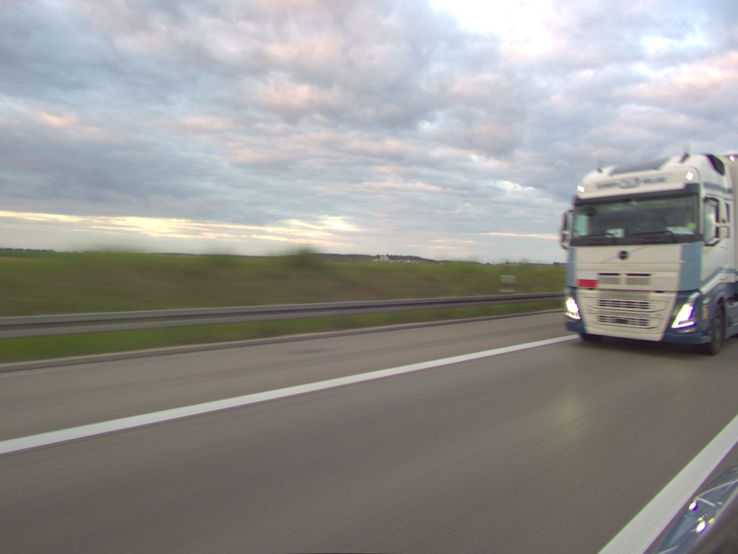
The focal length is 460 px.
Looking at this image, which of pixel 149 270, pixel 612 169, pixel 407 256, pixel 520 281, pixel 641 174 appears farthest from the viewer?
pixel 520 281

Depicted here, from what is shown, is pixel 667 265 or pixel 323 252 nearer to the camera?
pixel 667 265

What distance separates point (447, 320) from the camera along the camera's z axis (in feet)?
43.9

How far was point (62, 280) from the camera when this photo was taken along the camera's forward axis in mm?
9317

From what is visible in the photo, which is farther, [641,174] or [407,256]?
[407,256]

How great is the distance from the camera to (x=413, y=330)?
11522 millimetres

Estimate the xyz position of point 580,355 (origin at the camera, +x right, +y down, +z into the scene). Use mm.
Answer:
(3864, 1373, 8651)

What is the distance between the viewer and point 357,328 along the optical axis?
11.0 metres

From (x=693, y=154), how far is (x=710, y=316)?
3016 mm

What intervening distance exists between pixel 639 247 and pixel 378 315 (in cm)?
629

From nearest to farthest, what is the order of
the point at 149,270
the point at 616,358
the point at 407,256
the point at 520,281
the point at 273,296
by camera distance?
the point at 616,358 < the point at 149,270 < the point at 273,296 < the point at 407,256 < the point at 520,281

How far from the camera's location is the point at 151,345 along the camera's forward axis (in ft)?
26.1

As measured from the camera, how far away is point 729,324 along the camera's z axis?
31.9 feet

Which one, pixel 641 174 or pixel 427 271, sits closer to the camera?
pixel 641 174

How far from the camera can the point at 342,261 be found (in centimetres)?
1603

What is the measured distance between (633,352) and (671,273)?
1568 millimetres

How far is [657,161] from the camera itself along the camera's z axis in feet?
31.0

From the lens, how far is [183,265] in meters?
11.5

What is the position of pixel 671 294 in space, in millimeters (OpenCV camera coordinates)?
(5536, 308, 8755)

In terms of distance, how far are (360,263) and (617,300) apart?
8.60 m

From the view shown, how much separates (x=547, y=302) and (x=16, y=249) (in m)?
17.7

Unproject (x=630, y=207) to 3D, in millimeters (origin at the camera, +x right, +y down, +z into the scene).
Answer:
(5309, -1378, 9672)

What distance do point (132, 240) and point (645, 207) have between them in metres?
11.8
